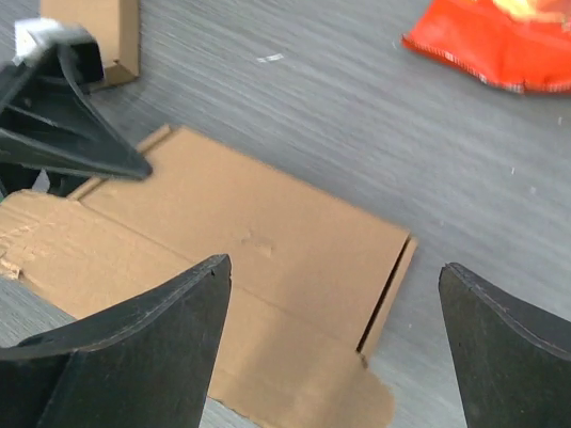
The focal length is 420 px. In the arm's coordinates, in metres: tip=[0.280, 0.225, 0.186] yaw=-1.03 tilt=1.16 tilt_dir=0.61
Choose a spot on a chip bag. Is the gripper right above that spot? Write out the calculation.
Chip bag: at (535, 27)
Spot straight below the gripper: (359, 293)
Gap right in the picture ~ 0.138 m
Gap up in the picture ~ 0.222 m
Picture right, in the arm's axes = (cos(yaw), sin(yaw)) = (cos(-1.03), sin(-1.03)) = (0.515, -0.857)
Picture up, in the arm's axes = (-sin(yaw), cos(yaw)) = (0.857, 0.515)
Move = gap right * picture right + gap up * picture up = 0.138 * (0.515, -0.857) + 0.222 * (0.857, 0.515) = (0.261, -0.004) m
Goal = tip + move = (0.280, 0.225) + (0.261, -0.004) = (0.541, 0.221) m
Length of the move = sqrt(0.261**2 + (-0.004)**2) = 0.261 m
Lined up (within 0.02 m)? 0.261 >= 0.02, so no
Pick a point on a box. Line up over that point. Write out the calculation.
Box: at (319, 266)
Spot straight below the gripper: (359, 293)
Gap right in the picture ~ -0.022 m
Gap up in the picture ~ 0.016 m
Picture right, in the arm's axes = (cos(yaw), sin(yaw)) = (cos(-1.03), sin(-1.03)) = (0.515, -0.857)
Picture up, in the arm's axes = (-sin(yaw), cos(yaw)) = (0.857, 0.515)
Move = gap right * picture right + gap up * picture up = -0.022 * (0.515, -0.857) + 0.016 * (0.857, 0.515) = (0.002, 0.027) m
Goal = tip + move = (0.280, 0.225) + (0.002, 0.027) = (0.282, 0.252) m
Length of the move = sqrt(0.002**2 + 0.027**2) = 0.027 m
Lined up to begin with (within 0.02 m)? 0.027 >= 0.02, so no
